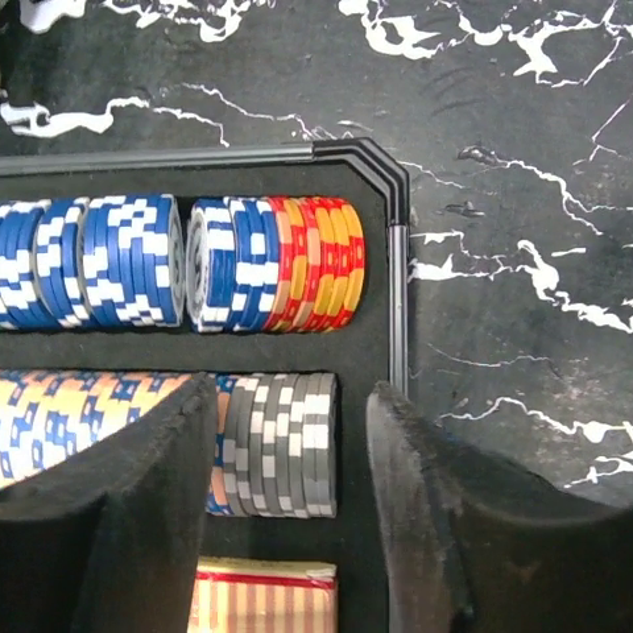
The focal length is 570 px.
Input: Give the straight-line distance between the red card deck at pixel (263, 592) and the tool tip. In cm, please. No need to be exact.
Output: About 5 cm
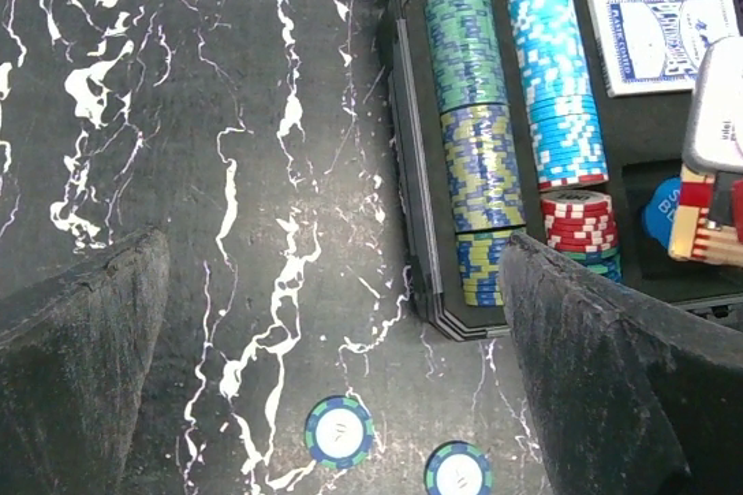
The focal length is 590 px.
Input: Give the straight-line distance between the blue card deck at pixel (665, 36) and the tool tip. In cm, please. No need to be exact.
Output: About 30 cm
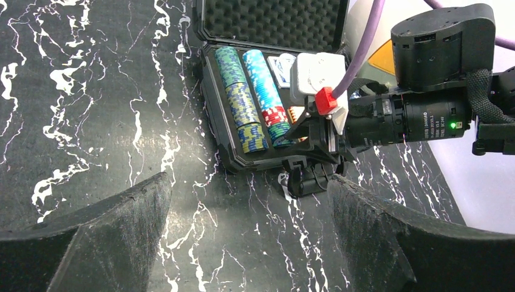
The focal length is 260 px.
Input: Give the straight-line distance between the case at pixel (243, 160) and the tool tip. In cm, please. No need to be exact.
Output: About 21 cm
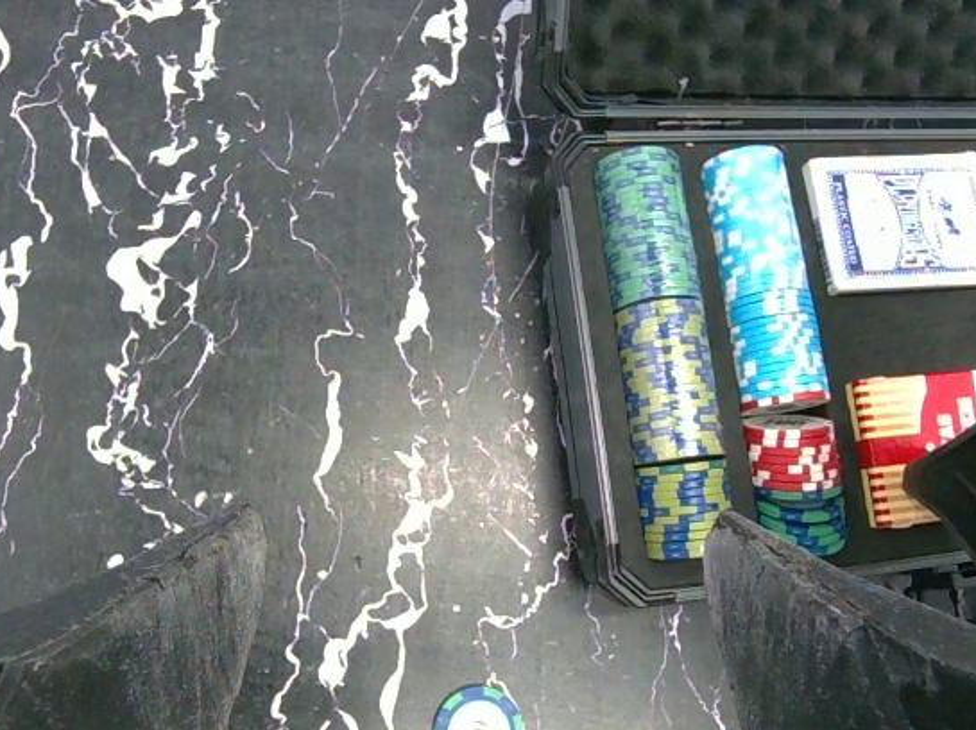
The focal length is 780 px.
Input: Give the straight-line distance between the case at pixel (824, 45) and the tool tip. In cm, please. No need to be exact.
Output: About 34 cm
